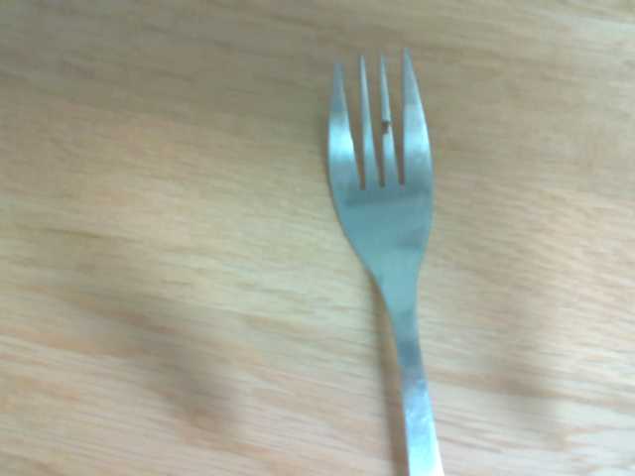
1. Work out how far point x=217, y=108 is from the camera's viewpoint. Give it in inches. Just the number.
6.8
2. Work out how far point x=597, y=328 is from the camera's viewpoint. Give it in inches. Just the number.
6.7
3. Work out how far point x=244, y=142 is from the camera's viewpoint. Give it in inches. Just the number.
6.8
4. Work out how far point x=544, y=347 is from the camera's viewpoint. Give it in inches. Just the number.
6.7
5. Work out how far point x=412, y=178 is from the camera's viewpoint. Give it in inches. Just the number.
6.7
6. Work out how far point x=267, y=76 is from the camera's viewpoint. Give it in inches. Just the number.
6.8
